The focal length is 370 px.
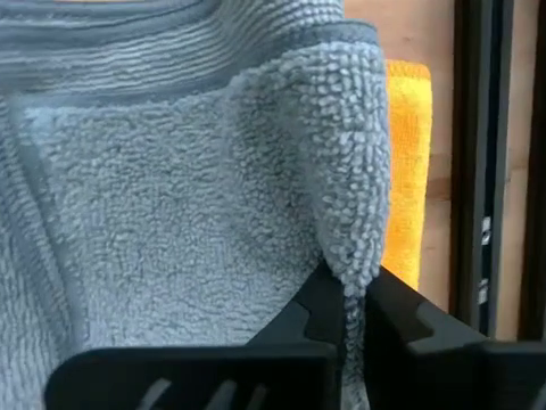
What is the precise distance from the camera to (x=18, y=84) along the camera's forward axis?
134 millimetres

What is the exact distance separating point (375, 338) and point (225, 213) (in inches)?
3.28

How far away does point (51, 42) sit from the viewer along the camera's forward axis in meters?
0.132

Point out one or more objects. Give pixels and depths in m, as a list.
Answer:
- grey towel (173, 194): 0.144 m

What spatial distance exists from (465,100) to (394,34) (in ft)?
0.173

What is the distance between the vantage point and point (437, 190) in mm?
198

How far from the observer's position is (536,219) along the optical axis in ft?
0.694

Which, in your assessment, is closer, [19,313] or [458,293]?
[19,313]

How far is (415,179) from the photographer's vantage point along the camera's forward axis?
0.562 ft

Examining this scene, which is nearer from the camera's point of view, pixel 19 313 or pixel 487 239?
pixel 19 313

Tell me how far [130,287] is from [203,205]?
0.142 feet

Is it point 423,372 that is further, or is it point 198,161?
point 198,161

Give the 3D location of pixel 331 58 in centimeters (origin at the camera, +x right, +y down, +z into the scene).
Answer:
(1.6, -3.9, 9.8)

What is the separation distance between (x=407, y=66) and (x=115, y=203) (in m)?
0.140

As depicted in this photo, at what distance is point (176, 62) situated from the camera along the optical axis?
0.446 ft

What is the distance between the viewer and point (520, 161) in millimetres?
202

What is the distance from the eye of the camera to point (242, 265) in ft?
0.473

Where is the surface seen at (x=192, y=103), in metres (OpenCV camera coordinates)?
(-0.029, -0.037, 0.138)
